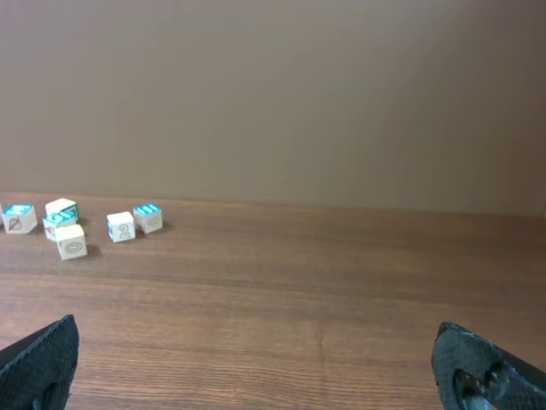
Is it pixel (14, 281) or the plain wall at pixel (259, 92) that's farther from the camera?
The plain wall at pixel (259, 92)
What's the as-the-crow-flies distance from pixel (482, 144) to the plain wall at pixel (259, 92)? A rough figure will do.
38 centimetres
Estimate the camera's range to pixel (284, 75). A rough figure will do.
56 centimetres
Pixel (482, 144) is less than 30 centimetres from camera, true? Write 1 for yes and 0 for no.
0
